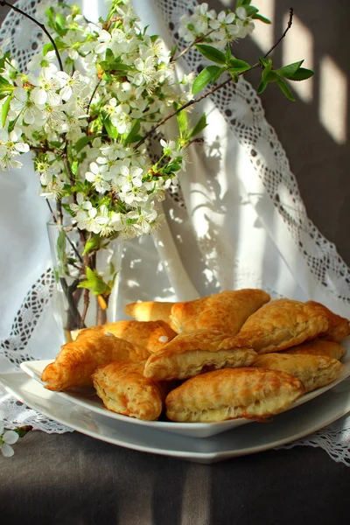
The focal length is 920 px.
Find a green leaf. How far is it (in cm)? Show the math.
Position in the image: (61, 248)
Opposite edges: (61, 230), (62, 265)
Apparent size = √((62 − 61)² + (265 − 230)²) = 35 px
Physical size ≈ 3.5 cm
Distance = focal length × physical size ÷ apparent size = 920 × 3.5 ÷ 35 = 92.0 cm
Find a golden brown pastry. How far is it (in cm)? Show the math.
Position in the image: (234, 395)
Opposite edges: (165, 403), (302, 386)
Apparent size = √((302 − 165)² + (403 − 386)²) = 138 px
Physical size ≈ 11.0 cm
Distance = focal length × physical size ÷ apparent size = 920 × 11.0 ÷ 138 = 73.3 cm
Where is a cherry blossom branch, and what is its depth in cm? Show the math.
Position in the image: (211, 90)
Opposite edges: (134, 146), (291, 22)
Apparent size = √((291 − 134)² + (146 − 22)²) = 200 px
Physical size ≈ 19.1 cm
Distance = focal length × physical size ÷ apparent size = 920 × 19.1 ÷ 200 = 87.9 cm
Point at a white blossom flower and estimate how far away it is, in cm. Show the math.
Position in the image: (45, 87)
Opposite edges: (44, 67), (51, 105)
Apparent size = √((51 − 44)² + (105 − 67)²) = 39 px
Physical size ≈ 3.1 cm
Distance = focal length × physical size ÷ apparent size = 920 × 3.1 ÷ 39 = 73.1 cm
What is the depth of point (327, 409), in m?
0.813
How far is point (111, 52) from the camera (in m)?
0.828
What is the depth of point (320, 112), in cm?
113.5
